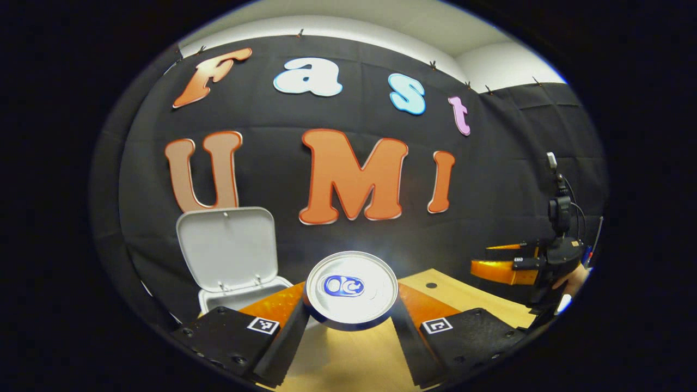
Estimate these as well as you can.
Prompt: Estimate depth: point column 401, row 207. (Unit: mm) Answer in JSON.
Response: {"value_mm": 660}

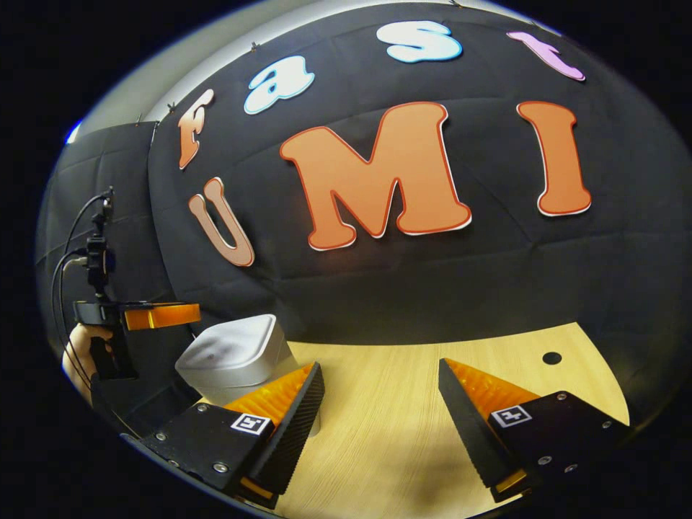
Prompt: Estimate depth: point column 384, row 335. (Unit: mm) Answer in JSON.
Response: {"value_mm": 672}

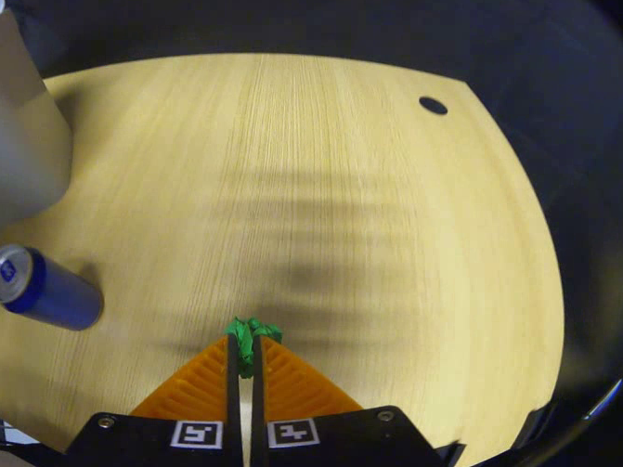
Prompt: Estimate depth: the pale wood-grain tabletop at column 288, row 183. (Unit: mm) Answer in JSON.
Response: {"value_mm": 273}

